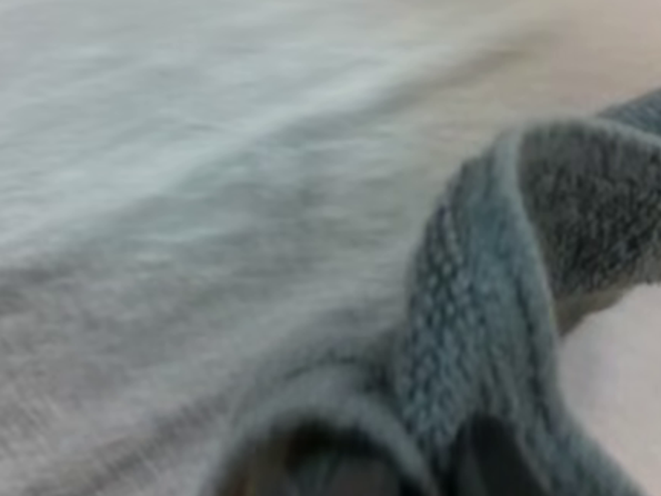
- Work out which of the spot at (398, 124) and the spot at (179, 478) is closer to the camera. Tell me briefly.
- The closer one is the spot at (179, 478).
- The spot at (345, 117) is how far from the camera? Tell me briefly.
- It's 14.3 in away.
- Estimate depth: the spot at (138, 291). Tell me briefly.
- Close to 11.8 in.
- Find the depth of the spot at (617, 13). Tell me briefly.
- It's about 18.7 in away.
